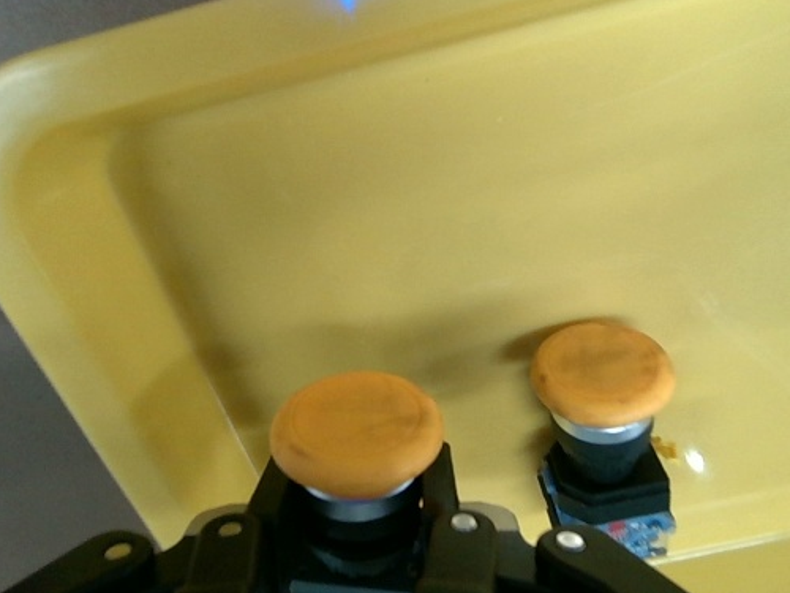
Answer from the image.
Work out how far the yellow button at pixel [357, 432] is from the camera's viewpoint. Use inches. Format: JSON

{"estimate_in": 5.2}

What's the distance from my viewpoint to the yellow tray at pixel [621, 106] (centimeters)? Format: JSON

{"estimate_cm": 15.7}

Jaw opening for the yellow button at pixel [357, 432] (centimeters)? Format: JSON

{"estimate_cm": 3.7}

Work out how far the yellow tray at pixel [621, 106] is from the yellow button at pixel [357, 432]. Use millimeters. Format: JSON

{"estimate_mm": 104}

